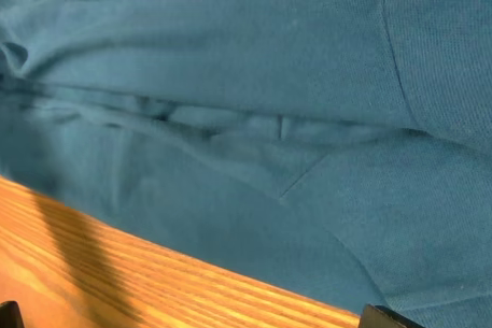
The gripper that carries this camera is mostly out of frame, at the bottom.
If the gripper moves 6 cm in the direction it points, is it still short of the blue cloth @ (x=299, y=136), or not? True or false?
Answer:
True
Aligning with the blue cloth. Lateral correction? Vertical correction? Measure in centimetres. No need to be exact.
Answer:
Right by 6 cm, up by 2 cm
